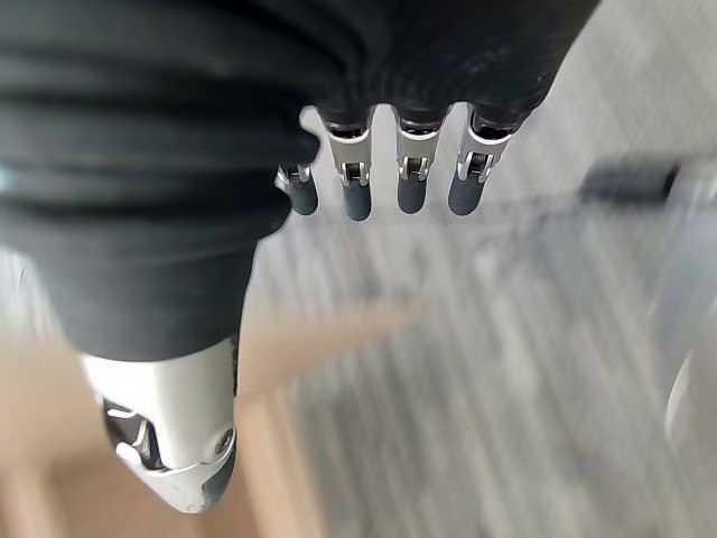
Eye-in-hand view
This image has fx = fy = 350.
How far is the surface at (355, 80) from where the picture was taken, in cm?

I'd say 6.4 centimeters.

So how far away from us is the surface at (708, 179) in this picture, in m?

The depth is 0.441 meters.

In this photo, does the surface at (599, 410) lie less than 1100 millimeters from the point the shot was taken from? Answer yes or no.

yes

